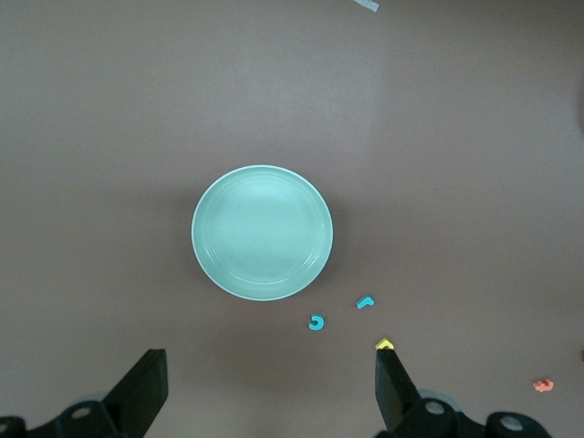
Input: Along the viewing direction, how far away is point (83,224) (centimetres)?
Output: 50.9 centimetres from the camera.
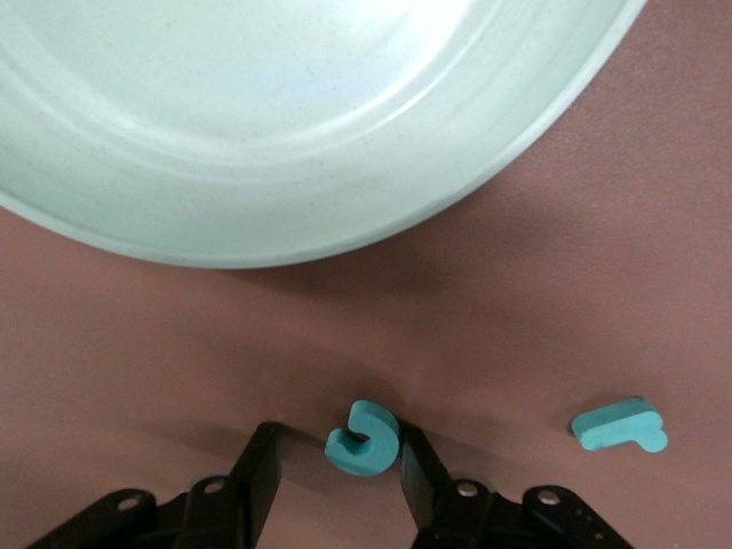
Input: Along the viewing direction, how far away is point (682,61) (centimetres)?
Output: 11.0 centimetres from the camera.
